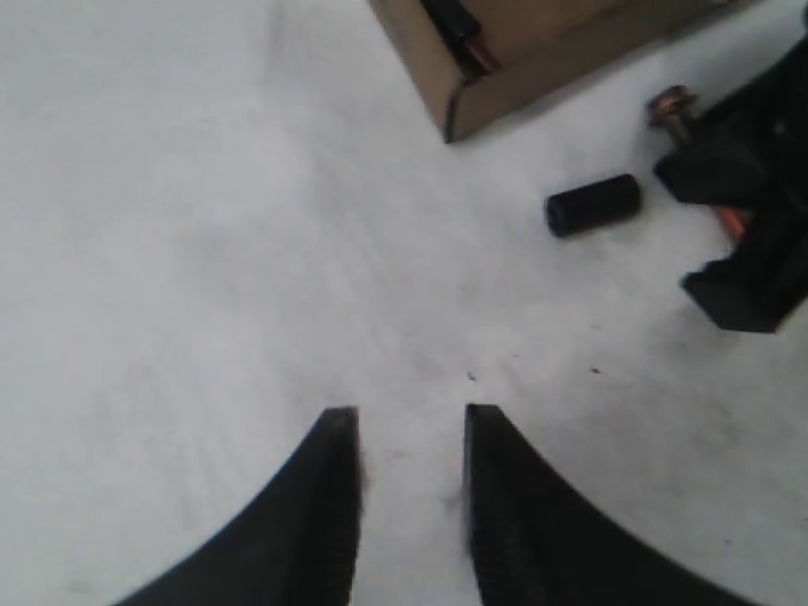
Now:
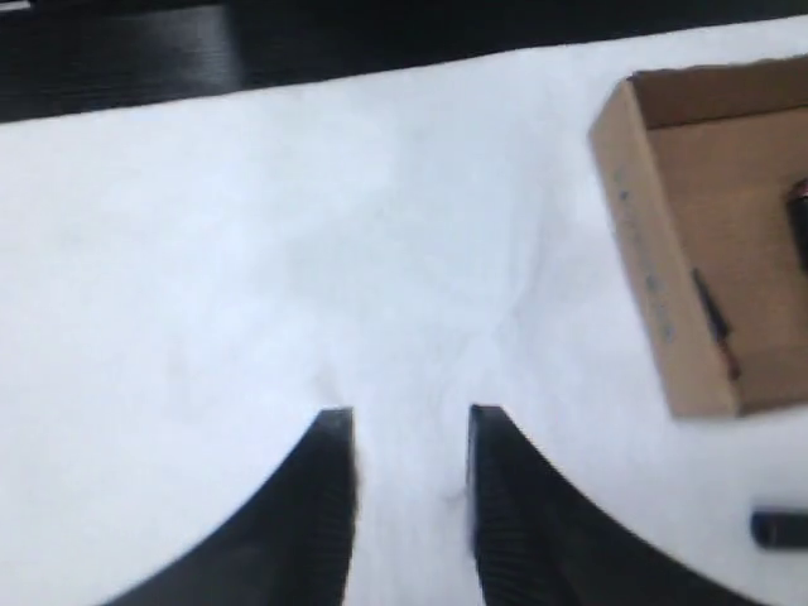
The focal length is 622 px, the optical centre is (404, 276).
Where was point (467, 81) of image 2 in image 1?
out of view
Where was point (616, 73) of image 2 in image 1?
out of view
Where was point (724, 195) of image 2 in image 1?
out of view
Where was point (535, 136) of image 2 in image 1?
out of view
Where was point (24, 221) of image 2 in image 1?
out of view
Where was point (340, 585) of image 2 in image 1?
on the gripper
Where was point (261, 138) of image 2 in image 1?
out of view
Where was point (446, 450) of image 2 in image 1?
[271, 343]
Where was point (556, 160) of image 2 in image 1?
out of view
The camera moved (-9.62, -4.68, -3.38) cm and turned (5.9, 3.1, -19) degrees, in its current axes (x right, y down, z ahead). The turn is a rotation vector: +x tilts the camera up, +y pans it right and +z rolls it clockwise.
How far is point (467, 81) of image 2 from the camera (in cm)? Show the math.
Same point in image 1: out of view, so can't triangulate
Depth by eye ≈ 33.3 cm
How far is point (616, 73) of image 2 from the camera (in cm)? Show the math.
Same point in image 1: out of view, so can't triangulate
Depth by eye ≈ 34.1 cm
